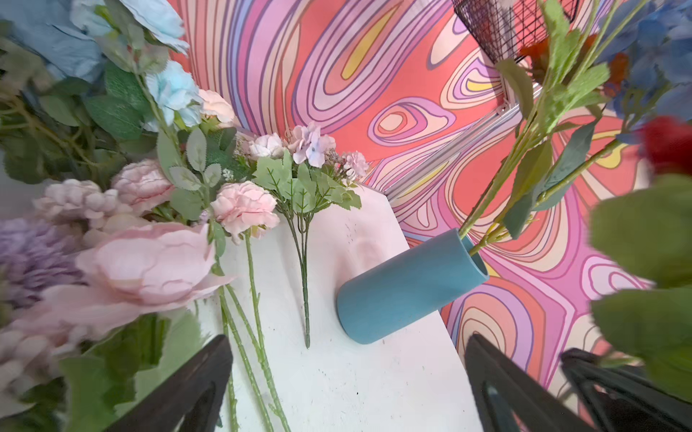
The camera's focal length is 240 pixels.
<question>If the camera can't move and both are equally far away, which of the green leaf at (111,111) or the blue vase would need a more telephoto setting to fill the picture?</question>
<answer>The green leaf</answer>
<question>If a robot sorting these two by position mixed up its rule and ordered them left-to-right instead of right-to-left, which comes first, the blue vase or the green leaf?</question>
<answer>The green leaf</answer>
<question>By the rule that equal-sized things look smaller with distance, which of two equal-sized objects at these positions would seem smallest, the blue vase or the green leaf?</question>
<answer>The blue vase</answer>
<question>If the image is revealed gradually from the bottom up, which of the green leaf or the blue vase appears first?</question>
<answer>The blue vase</answer>
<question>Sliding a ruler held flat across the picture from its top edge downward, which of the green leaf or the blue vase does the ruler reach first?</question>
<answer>The green leaf</answer>
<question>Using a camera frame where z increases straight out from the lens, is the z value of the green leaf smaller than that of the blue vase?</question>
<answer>Yes</answer>
